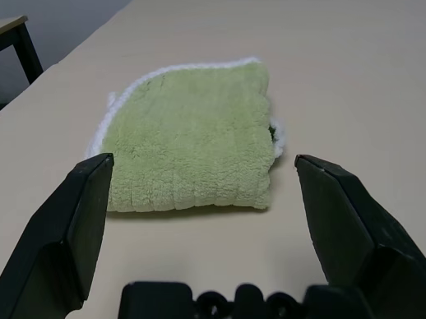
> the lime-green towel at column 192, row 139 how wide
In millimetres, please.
132 millimeters
